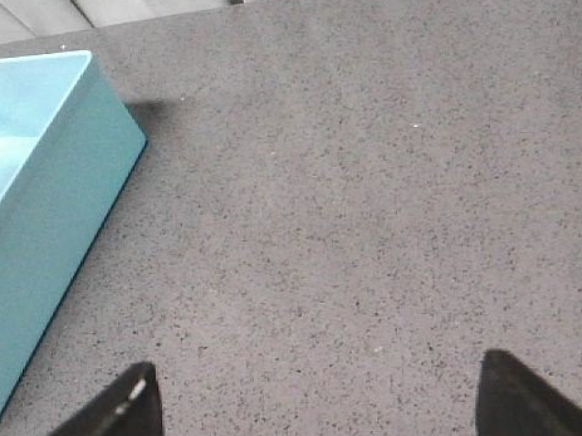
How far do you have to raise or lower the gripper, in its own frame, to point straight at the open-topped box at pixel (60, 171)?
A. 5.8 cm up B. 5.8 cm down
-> B.
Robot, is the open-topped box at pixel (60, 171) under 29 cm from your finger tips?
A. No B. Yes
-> A.
